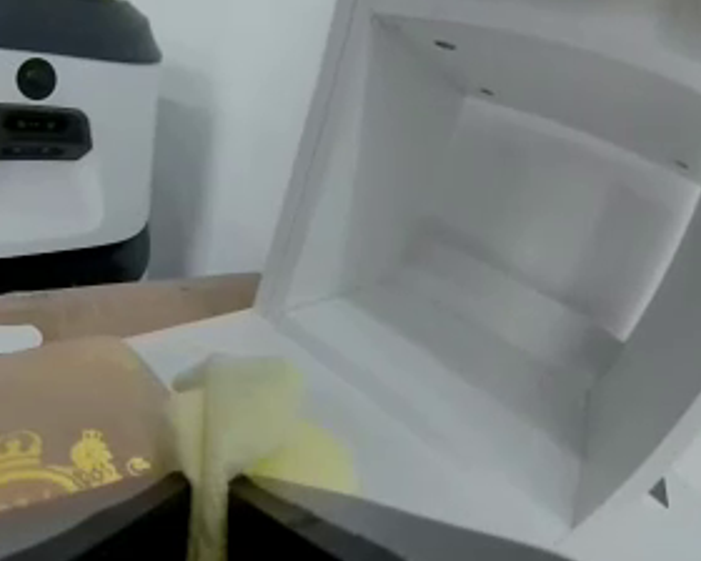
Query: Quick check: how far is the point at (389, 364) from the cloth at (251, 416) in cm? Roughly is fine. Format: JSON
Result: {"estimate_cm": 22}
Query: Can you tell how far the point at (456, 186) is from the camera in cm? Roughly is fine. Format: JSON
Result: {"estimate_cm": 46}
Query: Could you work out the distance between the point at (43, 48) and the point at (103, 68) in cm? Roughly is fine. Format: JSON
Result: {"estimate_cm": 9}
